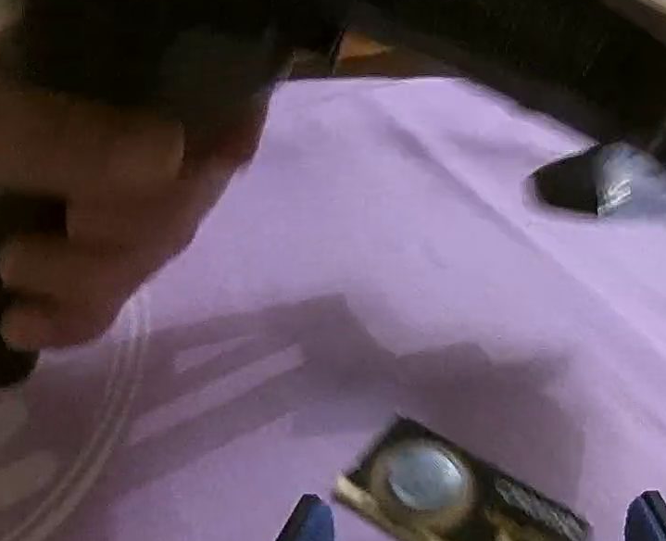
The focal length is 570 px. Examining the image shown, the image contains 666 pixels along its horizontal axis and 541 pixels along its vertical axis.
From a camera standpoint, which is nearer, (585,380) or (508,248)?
(585,380)

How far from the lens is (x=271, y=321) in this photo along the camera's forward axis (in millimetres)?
200

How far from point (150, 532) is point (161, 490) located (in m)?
0.014

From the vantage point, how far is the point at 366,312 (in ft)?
0.653

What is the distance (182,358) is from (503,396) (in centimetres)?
10.7

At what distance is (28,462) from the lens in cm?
16.8

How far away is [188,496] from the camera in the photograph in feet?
0.497

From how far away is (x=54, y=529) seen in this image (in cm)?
14.9

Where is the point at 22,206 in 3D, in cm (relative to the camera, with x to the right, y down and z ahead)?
(-6.7, -1.6, 11.0)

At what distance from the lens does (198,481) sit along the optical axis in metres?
0.155

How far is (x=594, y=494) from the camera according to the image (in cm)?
14.1

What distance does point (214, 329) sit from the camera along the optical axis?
200 mm

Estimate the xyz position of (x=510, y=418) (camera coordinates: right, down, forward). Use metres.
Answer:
(0.053, 0.044, 0.163)

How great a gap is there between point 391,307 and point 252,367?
0.052 metres

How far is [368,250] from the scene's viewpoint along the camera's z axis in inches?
8.78

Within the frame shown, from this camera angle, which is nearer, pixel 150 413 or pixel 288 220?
pixel 150 413

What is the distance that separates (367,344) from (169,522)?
0.085 meters

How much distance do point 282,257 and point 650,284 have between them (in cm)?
14.4

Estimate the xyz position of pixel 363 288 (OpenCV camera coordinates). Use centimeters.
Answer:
(1.1, 0.6, 20.8)

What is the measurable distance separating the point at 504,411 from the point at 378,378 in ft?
0.132

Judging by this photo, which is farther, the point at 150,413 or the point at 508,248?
the point at 508,248
